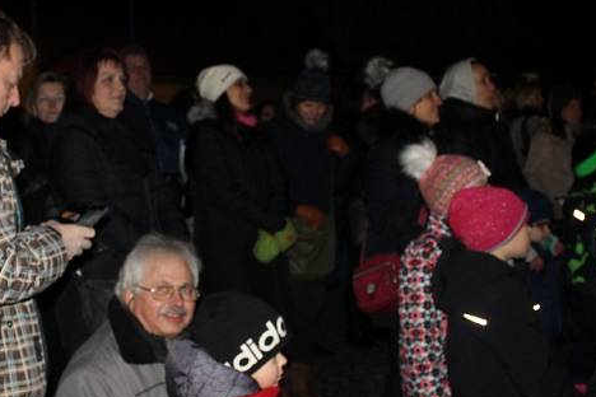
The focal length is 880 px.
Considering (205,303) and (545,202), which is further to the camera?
(545,202)

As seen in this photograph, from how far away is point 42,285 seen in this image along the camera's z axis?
2.36 meters

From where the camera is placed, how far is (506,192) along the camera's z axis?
3.48 metres

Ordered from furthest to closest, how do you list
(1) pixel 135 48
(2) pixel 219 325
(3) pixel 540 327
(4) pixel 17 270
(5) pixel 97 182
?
1. (1) pixel 135 48
2. (5) pixel 97 182
3. (3) pixel 540 327
4. (2) pixel 219 325
5. (4) pixel 17 270

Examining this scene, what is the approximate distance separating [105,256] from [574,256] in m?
2.96

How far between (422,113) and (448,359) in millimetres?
1971

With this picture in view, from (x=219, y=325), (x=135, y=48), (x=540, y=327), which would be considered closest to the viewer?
(x=219, y=325)

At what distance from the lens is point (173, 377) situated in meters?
2.56

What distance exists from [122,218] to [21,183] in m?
0.54

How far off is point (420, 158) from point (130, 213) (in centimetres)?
151

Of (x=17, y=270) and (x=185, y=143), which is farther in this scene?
(x=185, y=143)

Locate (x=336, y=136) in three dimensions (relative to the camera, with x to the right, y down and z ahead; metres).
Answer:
(0.29, -0.46, 6.68)

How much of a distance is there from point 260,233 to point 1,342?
10.2ft

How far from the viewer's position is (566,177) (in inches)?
274

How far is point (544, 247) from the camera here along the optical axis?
5.04m

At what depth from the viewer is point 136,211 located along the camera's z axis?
454 cm

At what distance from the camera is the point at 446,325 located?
373cm

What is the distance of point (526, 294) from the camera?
3.36 metres

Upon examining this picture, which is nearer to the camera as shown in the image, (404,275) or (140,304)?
(140,304)

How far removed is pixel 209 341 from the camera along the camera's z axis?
2.68 metres

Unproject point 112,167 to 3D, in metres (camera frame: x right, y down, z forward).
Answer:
(-0.95, -0.16, 4.46)

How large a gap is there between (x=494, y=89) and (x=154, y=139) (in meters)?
2.14

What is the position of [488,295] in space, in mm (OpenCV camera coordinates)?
(685, 352, 3275)
